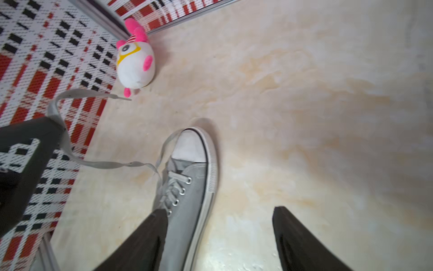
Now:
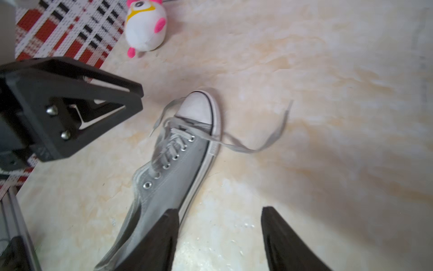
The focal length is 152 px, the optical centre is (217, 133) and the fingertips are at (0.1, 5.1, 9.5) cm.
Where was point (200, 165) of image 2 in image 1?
[200, 206]
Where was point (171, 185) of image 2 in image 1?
[175, 233]
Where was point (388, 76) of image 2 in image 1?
[384, 84]
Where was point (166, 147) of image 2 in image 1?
[165, 194]
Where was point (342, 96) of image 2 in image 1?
[336, 112]
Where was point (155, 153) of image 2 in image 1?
[155, 201]
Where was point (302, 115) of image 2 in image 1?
[296, 139]
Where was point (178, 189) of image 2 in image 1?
[182, 235]
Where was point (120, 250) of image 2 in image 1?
out of view
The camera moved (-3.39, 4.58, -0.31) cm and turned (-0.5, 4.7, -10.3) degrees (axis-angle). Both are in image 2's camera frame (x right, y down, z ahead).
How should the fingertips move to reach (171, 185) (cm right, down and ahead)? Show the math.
Match in image 1: (175, 233)
Lens distortion: small, but non-square pixels can throw off triangulation
Depth: about 20.3 cm
Right of the camera: about -6.2 cm
Down from the camera: about 6.6 cm
Offset = (right, down, depth) - fingertips = (-6.2, 6.6, 20.3) - (0.1, 5.1, 9.5) = (-6.3, 1.5, 10.8) cm
Is that point where the fingertips would close? no
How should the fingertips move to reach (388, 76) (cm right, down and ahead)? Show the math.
Match in image 1: (384, 84)
Lens distortion: small
Without the rotation = (384, 84) rotated by (0.5, -4.7, 10.3) degrees = (364, 114)
Parallax in y = 114 - 76 = 38 px
Pixels from centre = 114 - 133 = -19 px
Depth = (focal length * move down - pixels from centre * move ahead) / parallax = (152 * 4.58 - (-19) * (-0.31)) / 38 = (696.16 - 5.89) / 38 = 690.27 / 38 = 18.2 cm
Right of the camera: about 20.5 cm
Down from the camera: about -6.4 cm
Offset = (right, down, depth) - fingertips = (20.5, -6.4, 18.2) - (0.1, 5.1, 9.5) = (20.4, -11.5, 8.7) cm
Is that point where the fingertips would close? no
